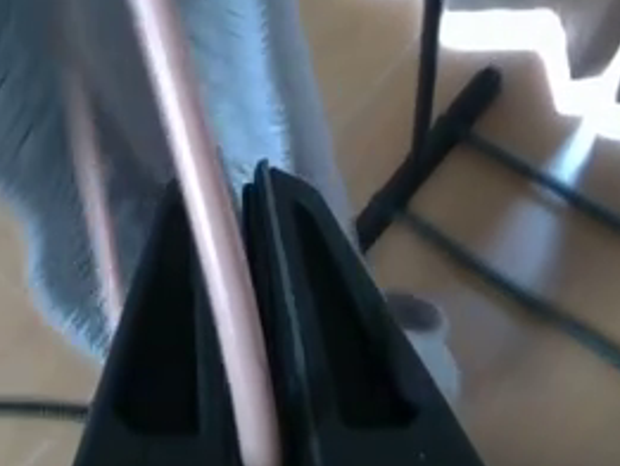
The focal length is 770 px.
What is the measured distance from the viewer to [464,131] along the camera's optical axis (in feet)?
3.692

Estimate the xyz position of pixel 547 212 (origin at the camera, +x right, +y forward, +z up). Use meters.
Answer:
(0.308, 1.086, 0.027)

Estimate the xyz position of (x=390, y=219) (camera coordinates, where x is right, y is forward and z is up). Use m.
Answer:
(0.107, 1.108, 0.019)

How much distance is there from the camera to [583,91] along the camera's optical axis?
1128 mm

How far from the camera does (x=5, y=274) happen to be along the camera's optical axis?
3.840ft

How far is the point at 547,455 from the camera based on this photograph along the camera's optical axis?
998 millimetres

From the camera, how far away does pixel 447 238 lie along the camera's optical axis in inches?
42.99

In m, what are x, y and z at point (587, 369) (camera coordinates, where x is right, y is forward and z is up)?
(0.338, 1.024, -0.169)

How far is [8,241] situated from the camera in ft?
3.909

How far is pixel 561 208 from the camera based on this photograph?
108.6 cm

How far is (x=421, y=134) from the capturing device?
109.6cm

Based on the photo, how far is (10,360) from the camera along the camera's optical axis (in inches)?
44.13
